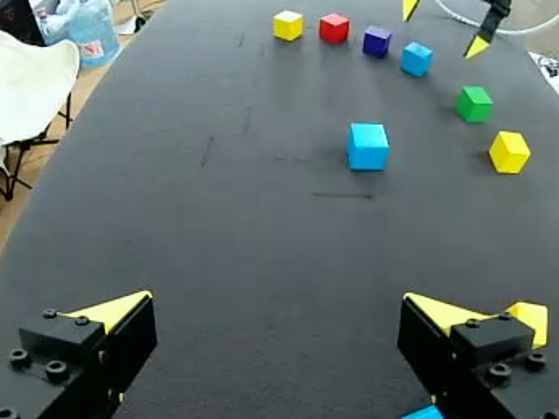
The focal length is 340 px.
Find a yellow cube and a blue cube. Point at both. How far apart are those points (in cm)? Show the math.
Yellow cube: at (509, 151), depth: about 27.5 cm
Blue cube: at (369, 143), depth: about 28.3 cm
Difference across the image: about 14.8 cm
Depth difference = 28.3 - 27.5 = 0.8 cm
Straight-line distance = sqrt(difference across the image^2 + depth difference^2) = sqrt(14.8^2 + 0.8^2) = 14.8 cm
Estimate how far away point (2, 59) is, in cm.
100.9
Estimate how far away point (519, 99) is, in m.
0.378
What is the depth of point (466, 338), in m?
0.065
